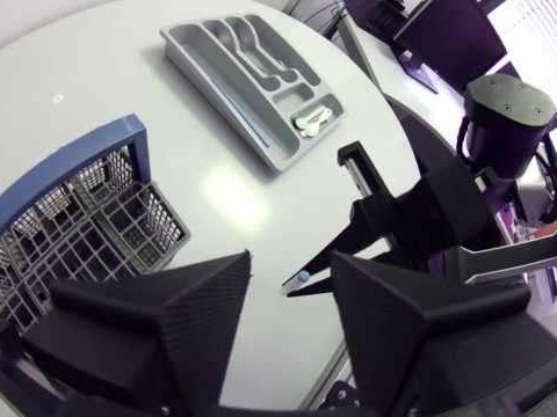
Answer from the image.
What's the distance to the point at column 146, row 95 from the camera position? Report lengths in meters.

0.376 meters

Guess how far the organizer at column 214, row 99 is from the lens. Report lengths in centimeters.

41.0 centimeters

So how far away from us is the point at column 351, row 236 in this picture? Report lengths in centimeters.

17.0 centimeters

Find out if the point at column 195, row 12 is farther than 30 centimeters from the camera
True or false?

true

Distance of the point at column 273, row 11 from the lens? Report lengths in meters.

0.677 meters

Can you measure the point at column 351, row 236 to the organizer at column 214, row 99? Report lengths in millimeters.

353 millimeters

